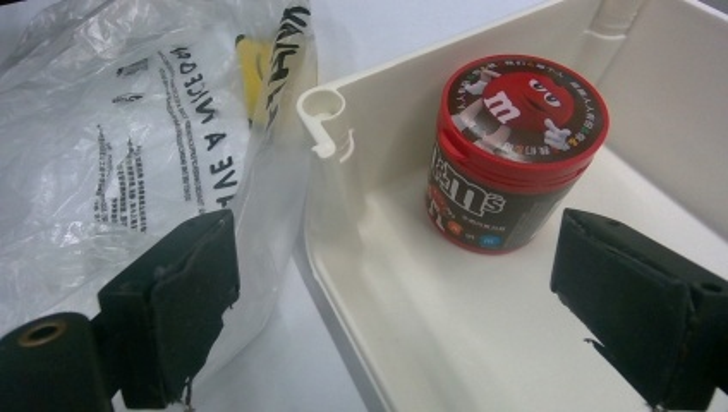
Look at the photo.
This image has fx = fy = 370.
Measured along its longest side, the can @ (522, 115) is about 0.09 meters.
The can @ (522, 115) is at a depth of 0.14 meters.
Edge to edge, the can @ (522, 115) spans 0.06 meters.
